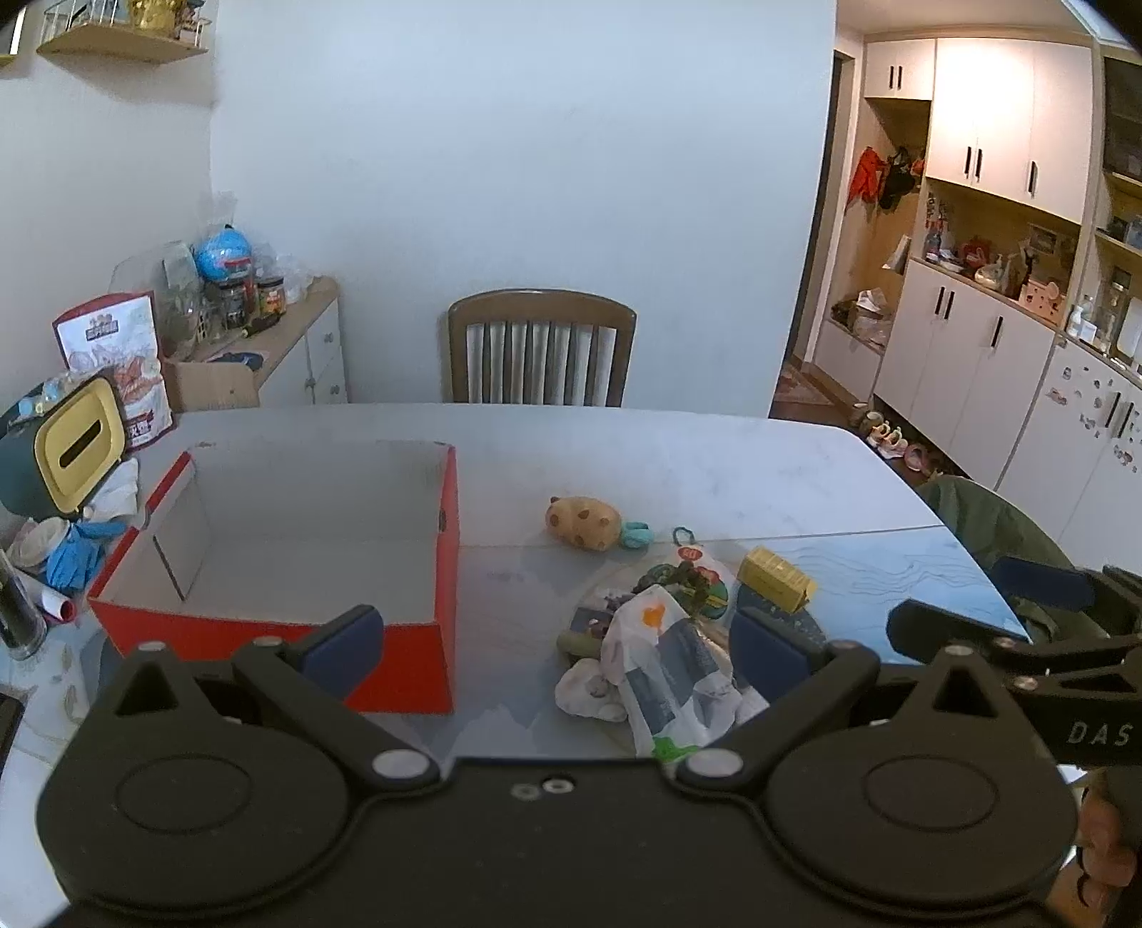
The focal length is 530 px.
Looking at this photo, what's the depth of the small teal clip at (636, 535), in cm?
Around 52.5 cm
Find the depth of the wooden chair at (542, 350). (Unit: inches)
Around 51.7 in
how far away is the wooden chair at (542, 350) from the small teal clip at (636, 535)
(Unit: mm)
Around 886 mm
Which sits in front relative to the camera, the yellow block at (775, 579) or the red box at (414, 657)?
The red box
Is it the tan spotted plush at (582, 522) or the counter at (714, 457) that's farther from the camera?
The counter
